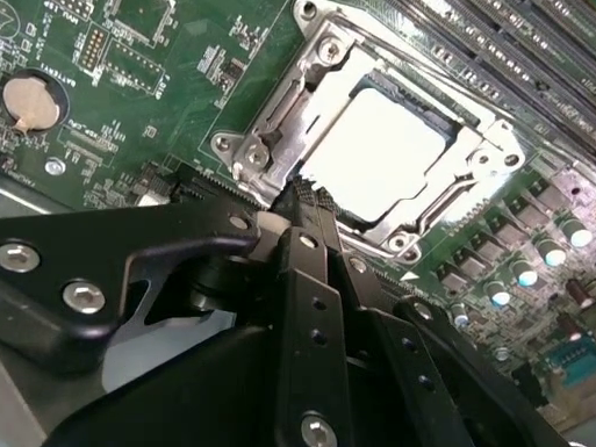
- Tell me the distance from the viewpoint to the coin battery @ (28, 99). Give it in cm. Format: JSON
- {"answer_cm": 15.9}
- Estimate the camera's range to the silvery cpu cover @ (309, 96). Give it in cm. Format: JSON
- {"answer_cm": 15.9}
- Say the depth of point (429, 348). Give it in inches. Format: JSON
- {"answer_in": 4.3}
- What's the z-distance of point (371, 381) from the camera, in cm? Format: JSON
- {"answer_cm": 8.8}
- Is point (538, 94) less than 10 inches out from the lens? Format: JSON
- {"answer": true}
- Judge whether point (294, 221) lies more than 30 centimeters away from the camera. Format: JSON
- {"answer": false}
